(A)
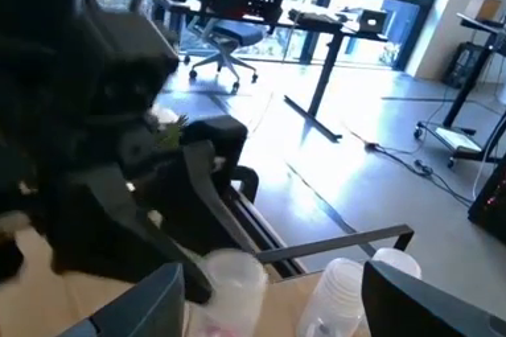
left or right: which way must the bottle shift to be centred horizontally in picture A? Left
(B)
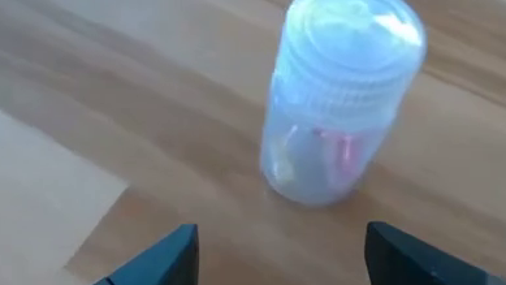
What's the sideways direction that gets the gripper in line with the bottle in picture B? Right
